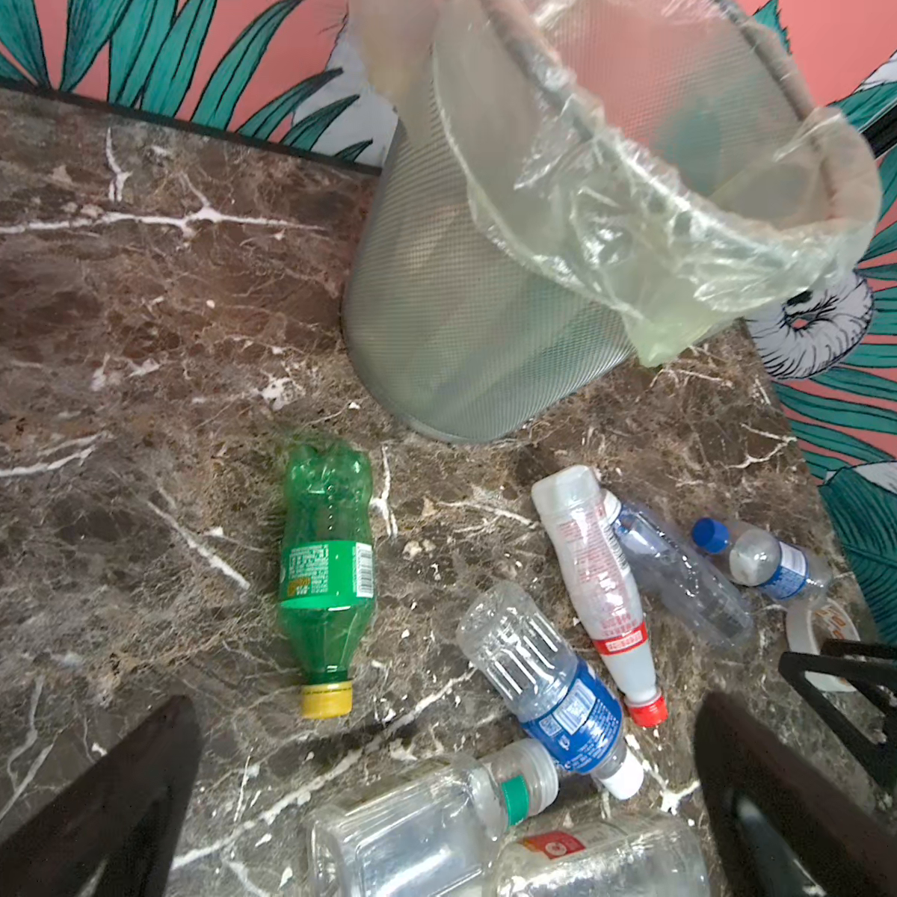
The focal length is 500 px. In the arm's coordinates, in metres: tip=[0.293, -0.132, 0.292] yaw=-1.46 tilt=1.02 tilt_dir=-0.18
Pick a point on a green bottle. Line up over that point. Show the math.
Green bottle: at (325, 559)
Going straight down, the gripper lands at: (249, 724)
Error right in the picture ≈ 0.022 m
Error up in the picture ≈ 0.084 m
Picture right, in the arm's axes = (cos(yaw), sin(yaw)) = (cos(-1.46), sin(-1.46)) = (0.111, -0.994)
Picture up, in the arm's axes = (-sin(yaw), cos(yaw)) = (0.994, 0.111)
Move = error right · picture right + error up · picture up = 0.022 · (0.111, -0.994) + 0.084 · (0.994, 0.111) = (0.086, -0.013) m
Target = tip + move = (0.293, -0.132) + (0.086, -0.013) = (0.379, -0.145) m
Length of the move = √(0.086² + (-0.013)²) = 0.087 m
Lined up before moving (within 0.02 m)? 0.087 ≥ 0.02, so no
